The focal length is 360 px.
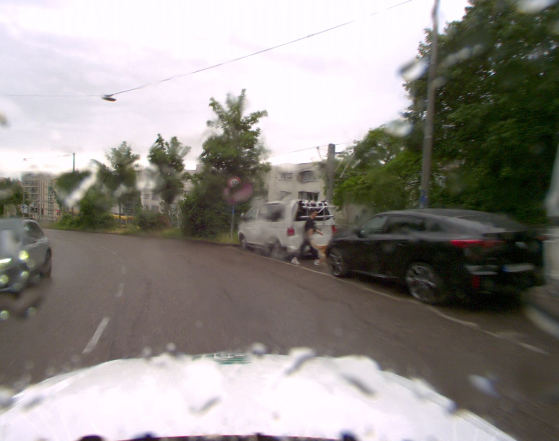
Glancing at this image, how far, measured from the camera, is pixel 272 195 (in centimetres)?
5410

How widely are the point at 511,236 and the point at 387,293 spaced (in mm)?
2152

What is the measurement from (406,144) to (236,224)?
13.9 m

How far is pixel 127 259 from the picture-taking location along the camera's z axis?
12682 mm

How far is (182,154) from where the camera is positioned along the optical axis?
24623 millimetres

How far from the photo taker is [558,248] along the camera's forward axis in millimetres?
4202

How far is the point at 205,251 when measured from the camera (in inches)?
586

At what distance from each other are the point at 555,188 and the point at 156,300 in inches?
230

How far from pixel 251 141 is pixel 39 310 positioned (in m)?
13.0

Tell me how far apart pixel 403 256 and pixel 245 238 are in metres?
8.42

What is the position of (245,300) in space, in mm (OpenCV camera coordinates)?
(-666, 1445, 6510)

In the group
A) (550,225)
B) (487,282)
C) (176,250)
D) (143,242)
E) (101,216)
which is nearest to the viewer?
(550,225)

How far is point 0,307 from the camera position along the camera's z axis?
583 centimetres

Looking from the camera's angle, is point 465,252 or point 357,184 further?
point 357,184

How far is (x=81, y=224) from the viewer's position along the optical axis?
37.4 m

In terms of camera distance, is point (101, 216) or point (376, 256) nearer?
point (376, 256)

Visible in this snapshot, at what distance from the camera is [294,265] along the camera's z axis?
10.9m

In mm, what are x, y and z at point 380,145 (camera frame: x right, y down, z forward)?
(8688, -6677, 34327)

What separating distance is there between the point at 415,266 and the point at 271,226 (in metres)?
6.49

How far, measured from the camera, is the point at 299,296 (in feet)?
22.8

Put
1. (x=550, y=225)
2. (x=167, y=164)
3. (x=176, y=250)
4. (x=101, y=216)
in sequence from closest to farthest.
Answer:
(x=550, y=225), (x=176, y=250), (x=167, y=164), (x=101, y=216)

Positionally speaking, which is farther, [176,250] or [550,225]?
[176,250]

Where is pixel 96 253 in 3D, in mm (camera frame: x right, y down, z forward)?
(-8311, 1495, 14894)
